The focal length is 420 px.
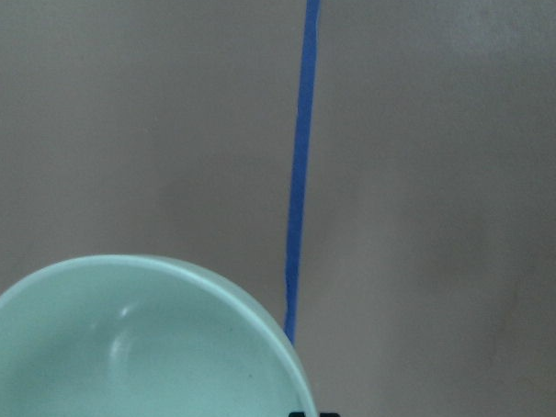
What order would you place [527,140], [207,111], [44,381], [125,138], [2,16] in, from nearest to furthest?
1. [44,381]
2. [527,140]
3. [207,111]
4. [125,138]
5. [2,16]

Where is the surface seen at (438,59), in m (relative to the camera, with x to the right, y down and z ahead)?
(0.094, -0.087, 0.246)

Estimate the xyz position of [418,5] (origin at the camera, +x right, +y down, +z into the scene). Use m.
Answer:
(0.083, -0.120, 0.250)

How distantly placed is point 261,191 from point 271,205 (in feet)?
0.038

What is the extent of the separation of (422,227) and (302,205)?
7.4 centimetres

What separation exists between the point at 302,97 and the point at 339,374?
177 millimetres

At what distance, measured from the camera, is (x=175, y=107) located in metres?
0.305

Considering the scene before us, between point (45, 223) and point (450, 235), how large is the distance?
30.8cm

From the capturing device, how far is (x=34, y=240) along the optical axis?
13.84 inches

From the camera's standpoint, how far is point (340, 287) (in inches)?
10.48

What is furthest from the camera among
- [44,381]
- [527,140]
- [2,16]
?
[2,16]

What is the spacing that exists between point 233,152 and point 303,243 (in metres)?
0.079

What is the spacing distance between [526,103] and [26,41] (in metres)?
0.378

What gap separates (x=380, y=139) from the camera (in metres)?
0.258

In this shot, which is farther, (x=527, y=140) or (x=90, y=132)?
(x=90, y=132)

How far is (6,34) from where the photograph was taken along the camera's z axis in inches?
14.23

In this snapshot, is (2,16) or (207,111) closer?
(207,111)

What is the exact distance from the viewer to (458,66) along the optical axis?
0.797ft

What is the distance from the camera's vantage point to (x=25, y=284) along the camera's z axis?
176 mm

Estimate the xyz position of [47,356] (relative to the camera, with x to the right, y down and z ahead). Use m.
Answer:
(-0.102, 0.065, 0.186)

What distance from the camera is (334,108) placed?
26.7cm

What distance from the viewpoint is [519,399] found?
9.18 inches

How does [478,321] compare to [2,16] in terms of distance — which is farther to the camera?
[2,16]
